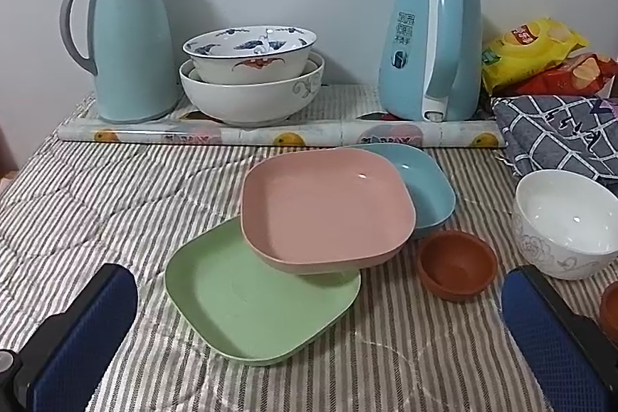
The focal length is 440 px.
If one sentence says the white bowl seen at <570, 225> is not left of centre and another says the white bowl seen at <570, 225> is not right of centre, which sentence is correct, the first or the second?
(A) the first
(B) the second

A

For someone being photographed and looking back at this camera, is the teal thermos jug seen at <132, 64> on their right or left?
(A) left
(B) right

B

